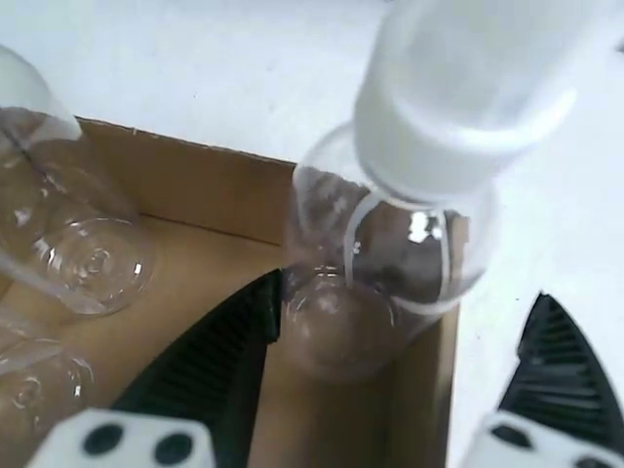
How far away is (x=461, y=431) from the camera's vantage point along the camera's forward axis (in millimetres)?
153

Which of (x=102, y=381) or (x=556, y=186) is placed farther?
(x=556, y=186)

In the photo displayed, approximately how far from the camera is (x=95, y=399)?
0.487 feet

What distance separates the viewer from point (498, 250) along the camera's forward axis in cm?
18.9

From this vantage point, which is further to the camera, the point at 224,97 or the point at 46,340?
the point at 224,97

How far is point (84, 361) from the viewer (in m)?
0.154

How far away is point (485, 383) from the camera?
0.162 metres

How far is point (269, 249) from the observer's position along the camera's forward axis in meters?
0.178

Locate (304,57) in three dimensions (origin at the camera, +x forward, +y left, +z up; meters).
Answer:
(0.235, 0.011, 0.094)

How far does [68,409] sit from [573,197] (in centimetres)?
22.3

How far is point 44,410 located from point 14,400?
0.037ft

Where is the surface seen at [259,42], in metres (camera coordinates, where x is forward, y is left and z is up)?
(0.237, 0.035, 0.103)

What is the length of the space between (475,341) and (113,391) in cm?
13.2

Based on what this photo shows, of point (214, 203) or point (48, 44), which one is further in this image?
point (48, 44)

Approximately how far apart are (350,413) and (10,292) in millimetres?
132

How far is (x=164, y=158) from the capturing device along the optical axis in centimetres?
14.2

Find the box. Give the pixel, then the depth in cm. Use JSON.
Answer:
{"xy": [196, 190], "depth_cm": 15.5}

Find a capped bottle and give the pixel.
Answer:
(336, 332)

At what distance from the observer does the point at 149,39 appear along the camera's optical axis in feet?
0.760
